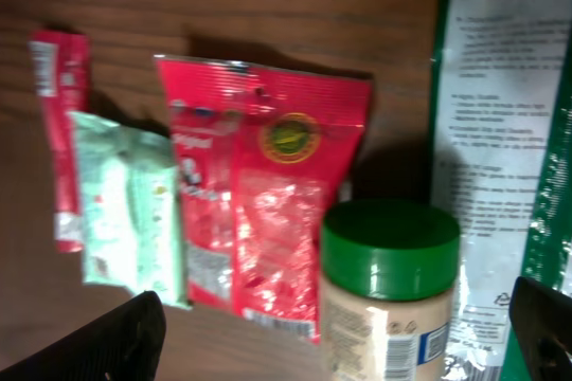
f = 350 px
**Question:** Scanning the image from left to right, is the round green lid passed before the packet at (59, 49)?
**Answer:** no

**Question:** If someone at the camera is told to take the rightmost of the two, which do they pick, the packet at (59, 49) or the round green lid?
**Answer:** the round green lid

